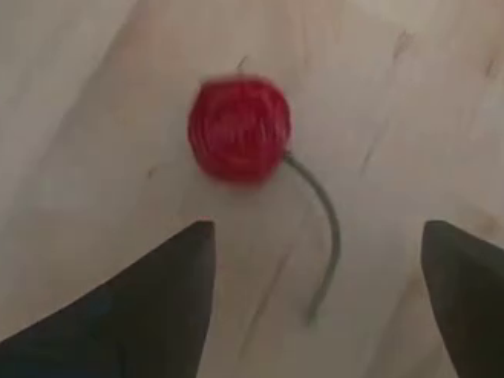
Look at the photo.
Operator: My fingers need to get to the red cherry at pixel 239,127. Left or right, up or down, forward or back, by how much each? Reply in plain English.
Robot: 2cm left, 2cm up and 1cm forward to get there.
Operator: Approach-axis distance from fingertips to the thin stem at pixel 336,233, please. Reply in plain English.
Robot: I'd say 1cm.
